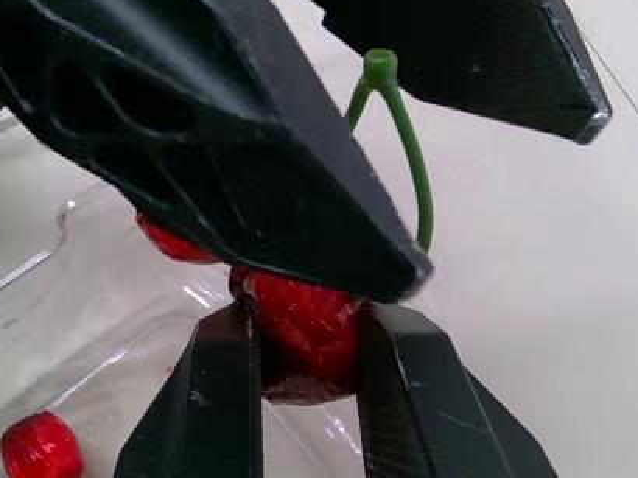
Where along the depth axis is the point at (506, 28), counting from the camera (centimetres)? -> About 9.1 centimetres from the camera.
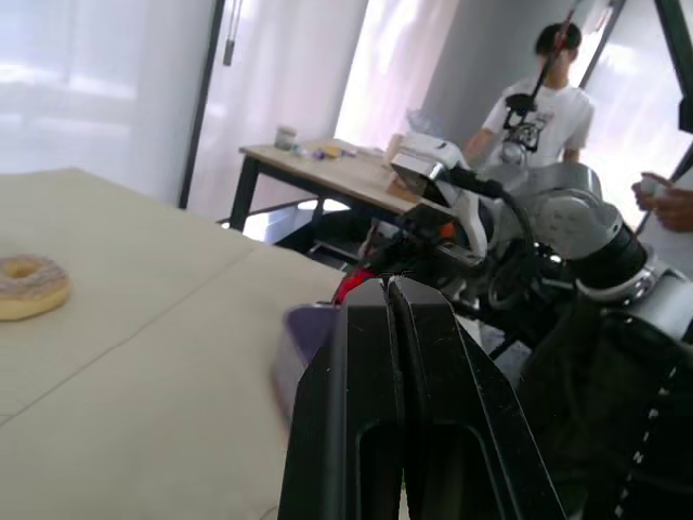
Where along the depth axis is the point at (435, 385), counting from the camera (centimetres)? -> About 6.1 centimetres from the camera.
